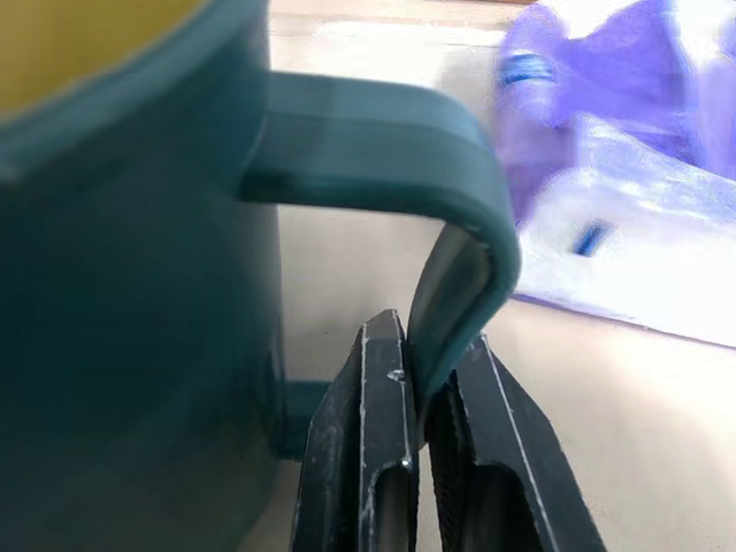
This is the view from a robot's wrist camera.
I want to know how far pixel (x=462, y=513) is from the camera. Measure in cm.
Depth: 6.2 centimetres.
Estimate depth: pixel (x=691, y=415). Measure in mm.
I'd estimate 120 millimetres.
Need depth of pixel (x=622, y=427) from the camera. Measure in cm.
Roughly 11.8 centimetres from the viewpoint.
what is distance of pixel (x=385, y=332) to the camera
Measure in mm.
Close to 76 millimetres.
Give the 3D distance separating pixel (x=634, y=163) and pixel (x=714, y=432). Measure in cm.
About 7.4 centimetres apart.
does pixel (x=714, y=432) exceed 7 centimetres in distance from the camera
yes
